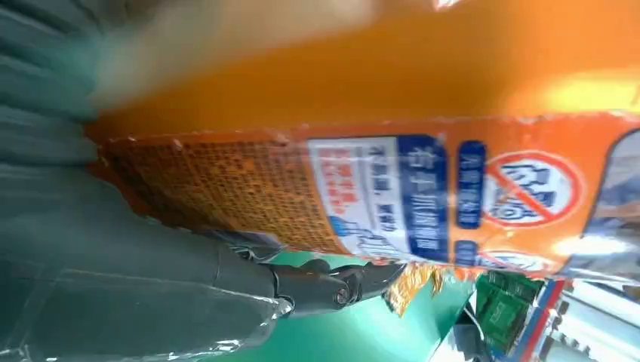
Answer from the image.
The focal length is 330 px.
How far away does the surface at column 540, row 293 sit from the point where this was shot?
~238.9 cm
